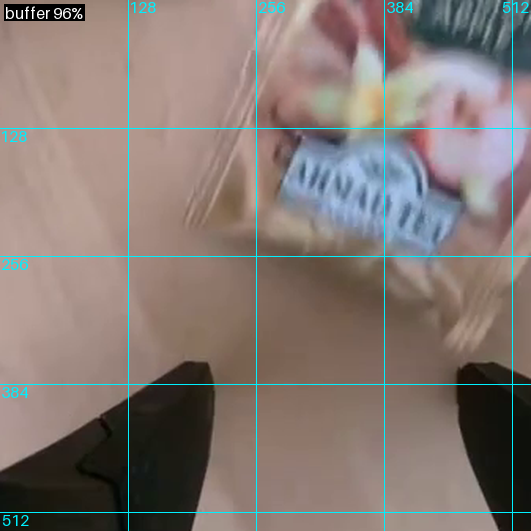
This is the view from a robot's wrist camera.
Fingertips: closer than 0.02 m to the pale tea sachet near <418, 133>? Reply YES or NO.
NO.

